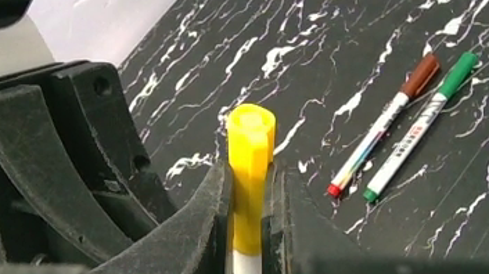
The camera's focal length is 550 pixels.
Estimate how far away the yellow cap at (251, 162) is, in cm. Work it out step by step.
Physical size: about 4.2 cm
Endpoints: (251, 104), (251, 255)
Size in the image = 255 - 104 = 151 px
Depth = focal length * physical size / size in the image = 550 * 4.2 / 151 = 15.3 cm
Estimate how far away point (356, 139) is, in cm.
45.2
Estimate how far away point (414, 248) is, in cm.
37.1
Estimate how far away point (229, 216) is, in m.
0.125
